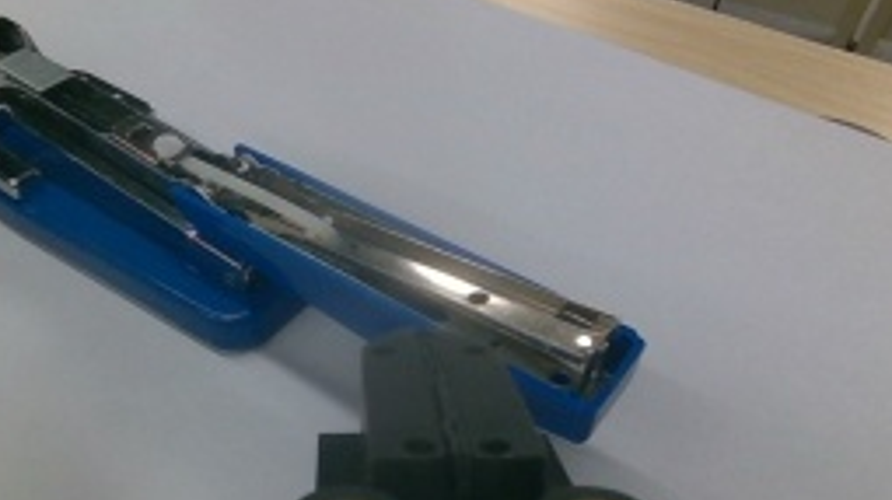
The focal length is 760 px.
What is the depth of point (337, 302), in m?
0.170
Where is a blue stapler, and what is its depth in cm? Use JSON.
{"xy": [218, 236], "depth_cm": 18.6}
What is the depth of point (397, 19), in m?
0.309
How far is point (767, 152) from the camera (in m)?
0.248
